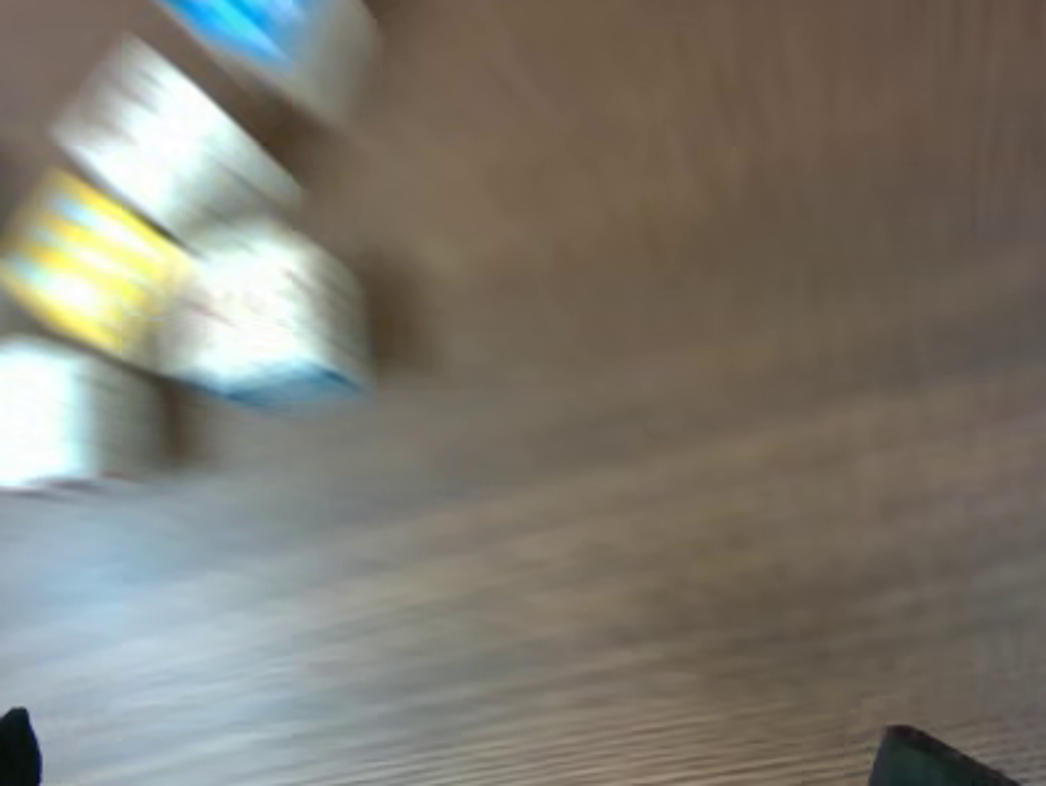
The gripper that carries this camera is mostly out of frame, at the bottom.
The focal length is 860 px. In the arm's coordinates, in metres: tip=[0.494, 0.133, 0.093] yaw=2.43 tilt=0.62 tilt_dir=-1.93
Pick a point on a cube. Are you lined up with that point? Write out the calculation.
Cube: pixel (46, 412)
Spot straight below the gripper: (566, 673)
Error right in the picture ≈ -0.118 m
Error up in the picture ≈ 0.058 m
Picture right, in the arm's axes = (cos(yaw), sin(yaw)) = (cos(2.43), sin(2.43)) = (-0.757, 0.653)
Picture up, in the arm's axes = (-sin(yaw), cos(yaw)) = (-0.653, -0.757)
Move = error right × picture right + error up × picture up = -0.118 × (-0.757, 0.653) + 0.058 × (-0.653, -0.757) = (0.051, -0.121) m
Target = tip + move = (0.494, 0.133) + (0.051, -0.121) = (0.545, 0.012) m
Distance to move = √(0.051² + (-0.121)²) = 0.131 m
Lined up (within 0.02 m)? 0.131 ≥ 0.02, so no
